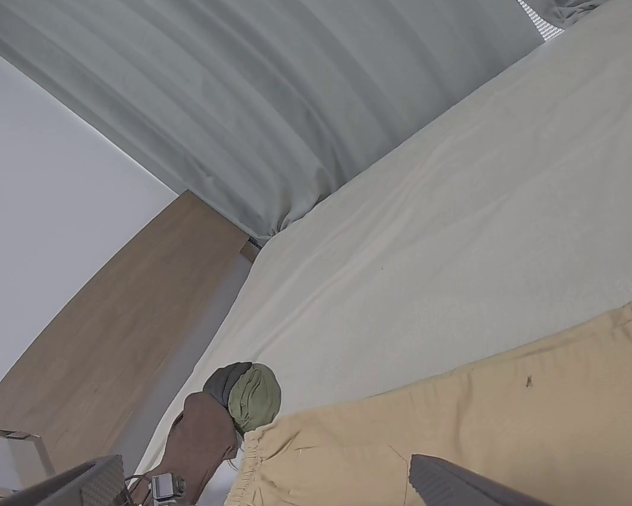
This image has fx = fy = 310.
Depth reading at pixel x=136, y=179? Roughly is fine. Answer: 52 inches.
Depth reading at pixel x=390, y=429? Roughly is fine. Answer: 10 inches.
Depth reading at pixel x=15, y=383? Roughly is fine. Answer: 23 inches.
